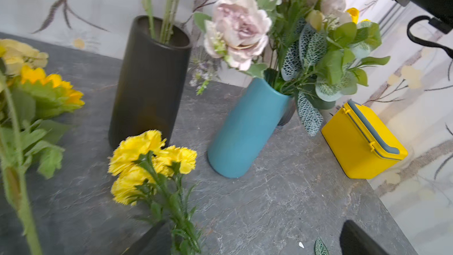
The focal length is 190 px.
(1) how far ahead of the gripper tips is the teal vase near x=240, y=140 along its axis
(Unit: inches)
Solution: Still 9.0 inches.
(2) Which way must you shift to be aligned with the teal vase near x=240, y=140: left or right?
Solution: For the teal vase near x=240, y=140, it's left.
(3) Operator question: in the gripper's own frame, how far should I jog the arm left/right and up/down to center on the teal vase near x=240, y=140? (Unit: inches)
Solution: It's 0.9 inches left and 3.8 inches down.
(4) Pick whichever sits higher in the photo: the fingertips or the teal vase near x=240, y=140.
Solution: The teal vase near x=240, y=140 is higher in the photo.
